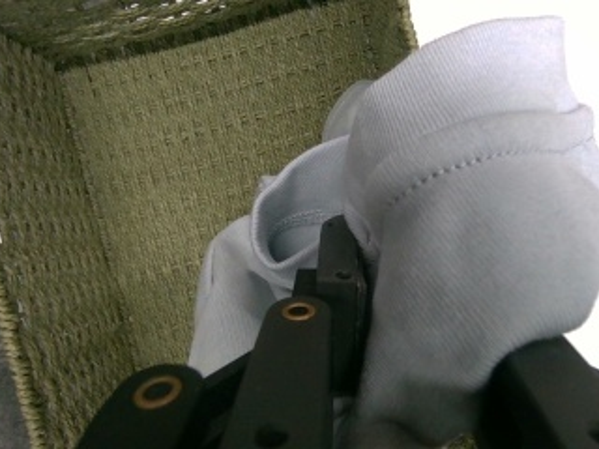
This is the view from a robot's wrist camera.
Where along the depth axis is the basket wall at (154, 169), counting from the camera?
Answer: Roughly 33.7 cm.
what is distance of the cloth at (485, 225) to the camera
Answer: Roughly 6.5 cm.
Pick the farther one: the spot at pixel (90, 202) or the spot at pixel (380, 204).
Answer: The spot at pixel (90, 202).
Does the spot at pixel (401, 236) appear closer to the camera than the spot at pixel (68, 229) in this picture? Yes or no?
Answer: Yes.
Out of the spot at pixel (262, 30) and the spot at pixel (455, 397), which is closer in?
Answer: The spot at pixel (455, 397).
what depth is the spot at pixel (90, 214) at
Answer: Roughly 33.5 cm.
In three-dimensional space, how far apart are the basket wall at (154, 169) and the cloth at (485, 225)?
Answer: Roughly 31.2 cm.
